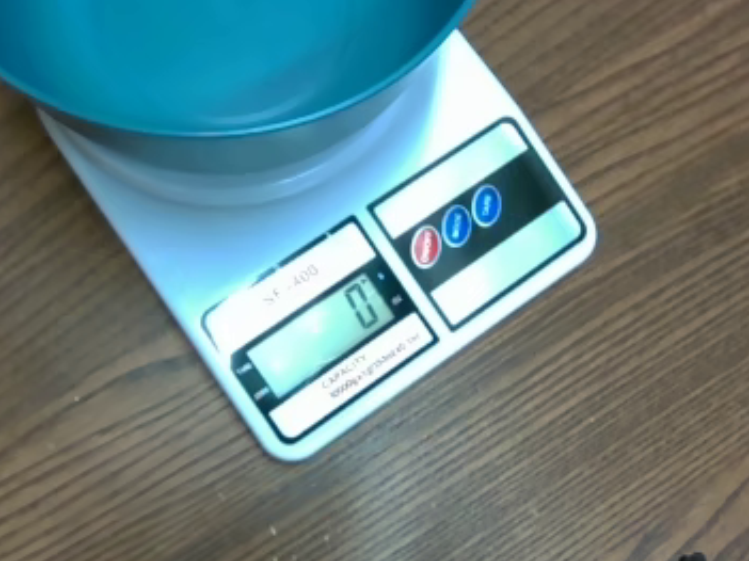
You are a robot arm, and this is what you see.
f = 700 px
What gripper opening do I need for the display @ (x=342, y=318)?
=> 0.020 metres
How far back from the lens is the white scale @ (x=342, y=263)?
=> 0.249 metres
How much does the display @ (x=342, y=318) measure along its longest side?
=> 0.050 metres
dist the display @ (x=342, y=318) to the white scale @ (x=342, y=263)?
=> 0.020 metres
